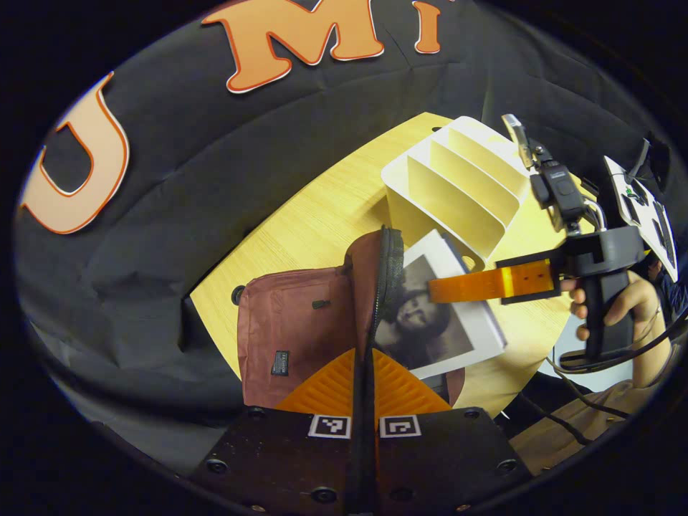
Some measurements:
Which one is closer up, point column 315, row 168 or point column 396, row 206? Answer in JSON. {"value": "point column 396, row 206"}
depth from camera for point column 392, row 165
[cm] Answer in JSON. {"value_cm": 37.0}
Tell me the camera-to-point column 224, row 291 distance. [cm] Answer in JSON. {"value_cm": 54.9}
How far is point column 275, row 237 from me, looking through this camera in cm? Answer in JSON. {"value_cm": 59.0}
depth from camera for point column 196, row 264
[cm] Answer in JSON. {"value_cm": 50.7}
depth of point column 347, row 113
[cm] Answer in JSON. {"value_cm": 49.2}
